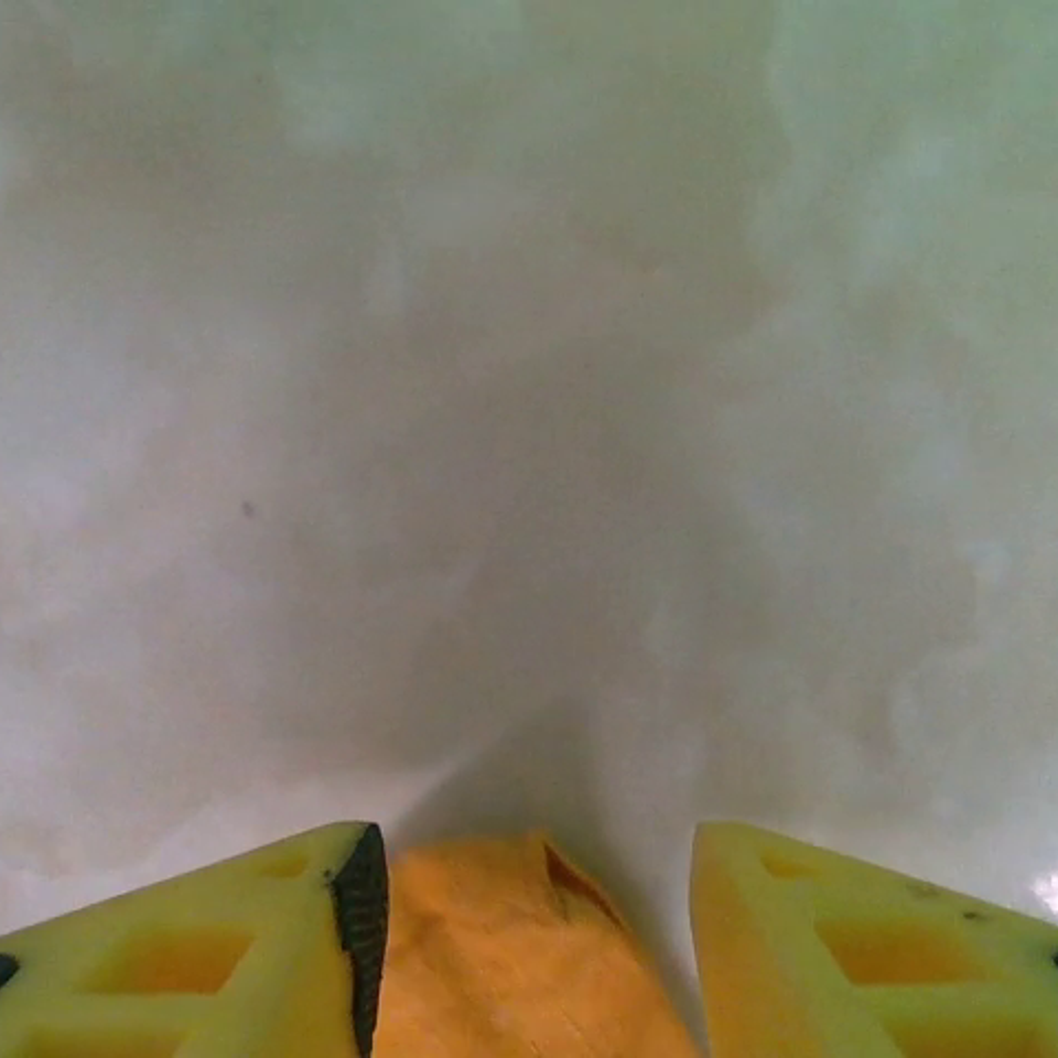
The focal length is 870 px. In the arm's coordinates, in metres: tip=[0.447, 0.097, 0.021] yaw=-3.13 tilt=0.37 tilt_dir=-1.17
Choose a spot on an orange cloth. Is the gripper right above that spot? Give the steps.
Orange cloth: at (514, 959)
Spot straight below the gripper: (549, 822)
Offset right in the picture ~ -0.004 m
Offset up in the picture ~ -0.017 m
Picture right, in the arm's axes = (cos(yaw), sin(yaw)) = (cos(-3.13), sin(-3.13)) = (-1.000, -0.012)
Picture up, in the arm's axes = (-sin(yaw), cos(yaw)) = (0.012, -1.000)
Move = offset right * picture right + offset up * picture up = -0.004 * (-1.000, -0.012) + (-0.017) * (0.012, -1.000) = (0.004, 0.017) m
Target = tip + move = (0.447, 0.097) + (0.004, 0.017) = (0.451, 0.114) m
Distance to move = sqrt(0.004**2 + 0.017**2) = 0.017 m
Lined up (within 0.02 m)? 0.017 < 0.02, so yes
